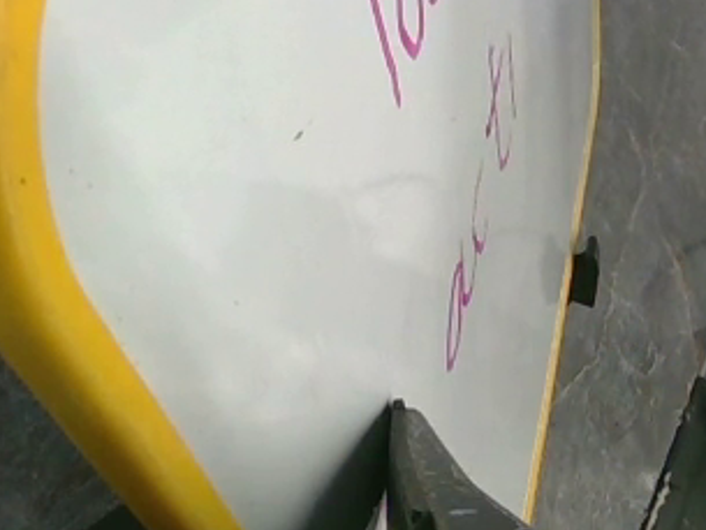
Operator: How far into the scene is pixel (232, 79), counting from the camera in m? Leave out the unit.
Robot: 0.088
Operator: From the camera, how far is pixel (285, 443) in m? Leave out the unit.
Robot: 0.105
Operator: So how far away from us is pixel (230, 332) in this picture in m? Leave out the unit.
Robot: 0.090
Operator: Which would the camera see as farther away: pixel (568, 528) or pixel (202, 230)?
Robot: pixel (568, 528)
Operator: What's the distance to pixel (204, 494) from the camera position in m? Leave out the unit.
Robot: 0.086
